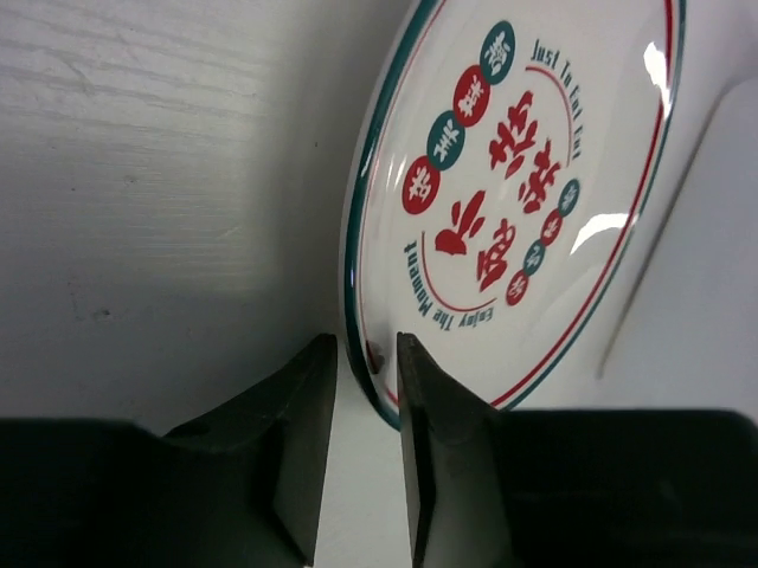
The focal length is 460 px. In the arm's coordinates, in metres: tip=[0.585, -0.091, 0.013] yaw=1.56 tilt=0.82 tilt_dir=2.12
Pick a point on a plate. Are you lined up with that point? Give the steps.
Plate: pixel (509, 154)
Spot straight below the gripper: (364, 341)
Gap right in the picture ≈ 0.077 m
Gap up in the picture ≈ 0.047 m
Picture right, in the arm's axes = (cos(yaw), sin(yaw)) = (cos(1.56), sin(1.56)) = (0.011, 1.000)
Picture up, in the arm's axes = (-sin(yaw), cos(yaw)) = (-1.000, 0.011)
Move = gap right × picture right + gap up × picture up = 0.077 × (0.011, 1.000) + 0.047 × (-1.000, 0.011) = (-0.046, 0.078) m
Target = tip + move = (0.585, -0.091) + (-0.046, 0.078) = (0.539, -0.013) m
Length of the move = √((-0.046)² + 0.078²) = 0.091 m
Lined up (within 0.02 m)? 0.091 ≥ 0.02, so no
